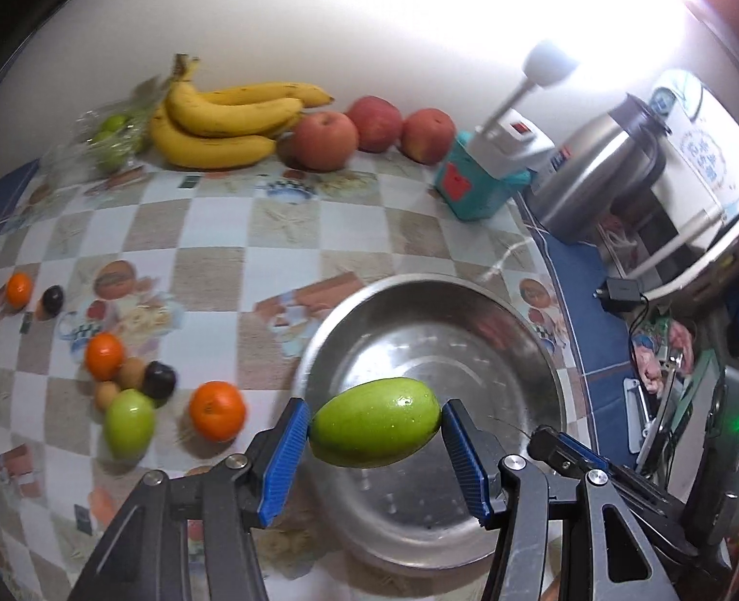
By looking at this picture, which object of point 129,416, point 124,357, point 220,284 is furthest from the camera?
point 220,284

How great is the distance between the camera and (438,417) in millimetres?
117

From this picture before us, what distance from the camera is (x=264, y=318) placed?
0.218 meters

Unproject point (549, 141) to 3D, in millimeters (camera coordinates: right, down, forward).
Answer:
(203, -187, 259)

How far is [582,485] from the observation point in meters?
0.058

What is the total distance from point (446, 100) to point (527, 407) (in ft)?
1.395

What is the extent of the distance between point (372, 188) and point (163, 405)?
288mm

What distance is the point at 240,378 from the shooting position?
0.634 feet

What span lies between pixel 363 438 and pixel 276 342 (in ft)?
0.421

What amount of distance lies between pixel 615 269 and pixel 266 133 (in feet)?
2.025

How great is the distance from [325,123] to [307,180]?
0.218 feet

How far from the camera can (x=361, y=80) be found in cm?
32.9

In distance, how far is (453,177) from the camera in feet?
1.014

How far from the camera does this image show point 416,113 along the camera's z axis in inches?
13.03

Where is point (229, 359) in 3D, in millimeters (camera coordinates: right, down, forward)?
(-102, 41, 197)

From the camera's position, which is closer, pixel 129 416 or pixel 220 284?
pixel 129 416

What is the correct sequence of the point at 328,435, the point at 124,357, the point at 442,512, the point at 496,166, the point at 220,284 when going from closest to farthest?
the point at 328,435
the point at 124,357
the point at 442,512
the point at 220,284
the point at 496,166

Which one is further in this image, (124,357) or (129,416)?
(124,357)

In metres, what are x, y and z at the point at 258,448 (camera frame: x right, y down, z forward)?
(-0.037, 0.048, 0.083)

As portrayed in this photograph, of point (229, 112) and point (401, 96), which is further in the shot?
point (401, 96)

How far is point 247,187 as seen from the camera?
27.0 centimetres

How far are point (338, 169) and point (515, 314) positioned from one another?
243mm

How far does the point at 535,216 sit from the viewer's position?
39.7cm
